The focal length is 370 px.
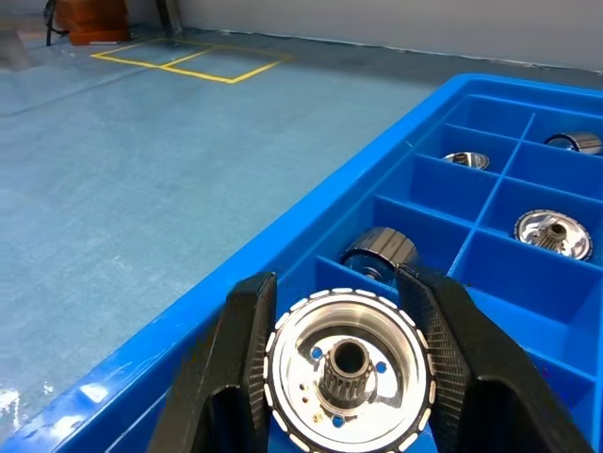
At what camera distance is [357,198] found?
0.592ft

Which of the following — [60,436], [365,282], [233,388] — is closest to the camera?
[233,388]

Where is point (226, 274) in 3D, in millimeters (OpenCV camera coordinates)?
(-26, 16, 129)

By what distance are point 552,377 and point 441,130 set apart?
0.564ft

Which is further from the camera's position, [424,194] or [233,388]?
[424,194]

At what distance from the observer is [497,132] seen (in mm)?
270

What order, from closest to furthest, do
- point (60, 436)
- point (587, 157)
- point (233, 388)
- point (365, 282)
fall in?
1. point (233, 388)
2. point (60, 436)
3. point (365, 282)
4. point (587, 157)

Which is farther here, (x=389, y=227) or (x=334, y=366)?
(x=389, y=227)

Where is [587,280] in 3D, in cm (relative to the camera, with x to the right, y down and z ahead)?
(12.6, 2.3, 16.3)

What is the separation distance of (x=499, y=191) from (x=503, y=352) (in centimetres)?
16.5

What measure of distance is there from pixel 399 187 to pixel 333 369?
0.16 metres

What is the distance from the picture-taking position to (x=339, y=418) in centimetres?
7.7

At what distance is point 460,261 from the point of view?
0.17m

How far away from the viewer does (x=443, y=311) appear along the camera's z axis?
77 millimetres

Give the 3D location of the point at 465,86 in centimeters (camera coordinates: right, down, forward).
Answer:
(11.8, -10.2, 26.7)

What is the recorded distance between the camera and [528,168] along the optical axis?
230mm

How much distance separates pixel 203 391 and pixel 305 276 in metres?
0.10

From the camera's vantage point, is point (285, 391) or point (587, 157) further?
point (587, 157)

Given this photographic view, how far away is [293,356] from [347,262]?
9.6 cm

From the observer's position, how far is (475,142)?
0.24 m

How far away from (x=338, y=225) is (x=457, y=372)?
10.7cm

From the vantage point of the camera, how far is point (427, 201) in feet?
0.77

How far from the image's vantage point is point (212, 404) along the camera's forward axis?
62mm
